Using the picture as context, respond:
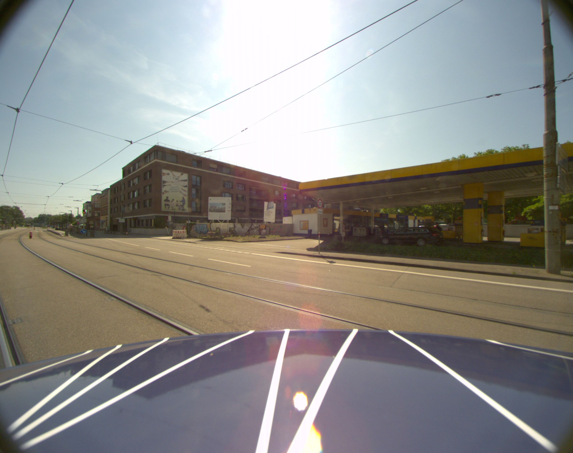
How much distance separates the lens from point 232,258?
11.0m

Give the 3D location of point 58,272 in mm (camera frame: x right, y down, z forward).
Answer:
(-8201, 1579, 7214)

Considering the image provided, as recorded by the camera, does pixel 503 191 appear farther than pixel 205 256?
Yes

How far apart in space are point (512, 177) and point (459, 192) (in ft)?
19.2

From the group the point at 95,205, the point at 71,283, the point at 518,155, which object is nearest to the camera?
the point at 71,283

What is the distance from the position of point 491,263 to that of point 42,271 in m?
18.3

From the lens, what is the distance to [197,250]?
14425mm

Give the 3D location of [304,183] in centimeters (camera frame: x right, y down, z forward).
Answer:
(555, -1477, 6586)

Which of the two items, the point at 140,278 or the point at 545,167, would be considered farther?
the point at 545,167

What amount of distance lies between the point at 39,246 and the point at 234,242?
14913 millimetres

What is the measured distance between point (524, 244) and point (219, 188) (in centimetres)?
4856

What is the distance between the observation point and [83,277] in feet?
21.5

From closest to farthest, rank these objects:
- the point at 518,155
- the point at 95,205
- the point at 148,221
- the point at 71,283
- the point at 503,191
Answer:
the point at 71,283 → the point at 518,155 → the point at 503,191 → the point at 148,221 → the point at 95,205

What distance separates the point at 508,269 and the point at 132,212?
62310 mm

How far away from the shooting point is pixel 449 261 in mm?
9892

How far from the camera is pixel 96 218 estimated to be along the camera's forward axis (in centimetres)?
7838

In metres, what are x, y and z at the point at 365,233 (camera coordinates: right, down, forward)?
(10.91, 0.70, 28.09)

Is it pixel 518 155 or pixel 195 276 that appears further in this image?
pixel 518 155

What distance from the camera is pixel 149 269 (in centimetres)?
799

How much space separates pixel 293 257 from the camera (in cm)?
1215

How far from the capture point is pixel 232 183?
5078cm

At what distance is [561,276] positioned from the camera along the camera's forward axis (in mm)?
6784

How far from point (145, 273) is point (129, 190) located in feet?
185
